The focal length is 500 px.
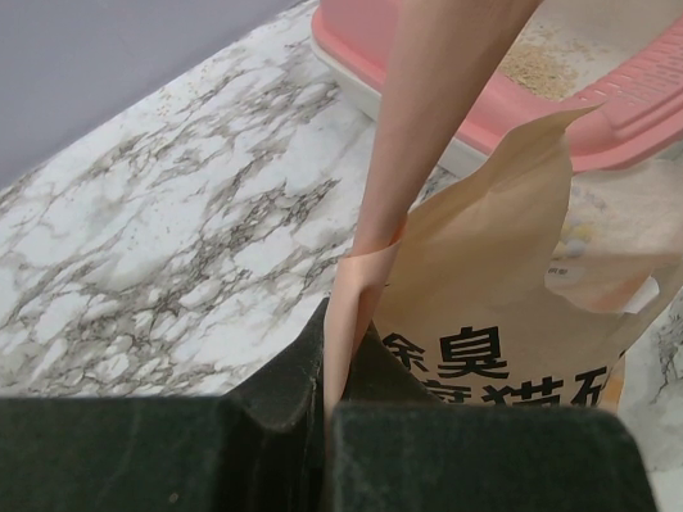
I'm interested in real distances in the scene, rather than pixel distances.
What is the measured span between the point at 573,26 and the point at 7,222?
0.67 m

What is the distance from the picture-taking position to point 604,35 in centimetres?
49.4

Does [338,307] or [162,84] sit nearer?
[338,307]

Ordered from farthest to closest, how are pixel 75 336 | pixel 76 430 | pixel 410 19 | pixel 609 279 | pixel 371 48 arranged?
pixel 75 336 > pixel 371 48 > pixel 609 279 > pixel 410 19 > pixel 76 430

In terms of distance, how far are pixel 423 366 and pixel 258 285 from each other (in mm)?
296

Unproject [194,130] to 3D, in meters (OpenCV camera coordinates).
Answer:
(-0.172, -0.148, 0.597)

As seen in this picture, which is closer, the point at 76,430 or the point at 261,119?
the point at 76,430

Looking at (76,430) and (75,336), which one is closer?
(76,430)

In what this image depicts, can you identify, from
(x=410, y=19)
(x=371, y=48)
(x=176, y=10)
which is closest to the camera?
(x=410, y=19)

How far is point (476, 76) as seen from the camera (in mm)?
72

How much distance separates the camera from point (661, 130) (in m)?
0.31

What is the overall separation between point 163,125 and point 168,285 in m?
0.24

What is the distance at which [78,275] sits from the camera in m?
0.51

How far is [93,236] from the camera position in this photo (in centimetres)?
53.7

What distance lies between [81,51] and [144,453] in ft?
2.29

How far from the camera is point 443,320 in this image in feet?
0.49

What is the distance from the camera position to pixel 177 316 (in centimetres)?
44.8

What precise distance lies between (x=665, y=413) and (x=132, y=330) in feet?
1.36

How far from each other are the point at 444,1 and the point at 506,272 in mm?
89

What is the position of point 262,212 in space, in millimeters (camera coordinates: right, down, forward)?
(-76, -42, 492)

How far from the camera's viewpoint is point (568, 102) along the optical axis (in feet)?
1.07

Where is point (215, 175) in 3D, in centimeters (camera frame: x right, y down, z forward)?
(-13.4, -8.6, 54.2)

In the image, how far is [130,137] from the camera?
2.043ft
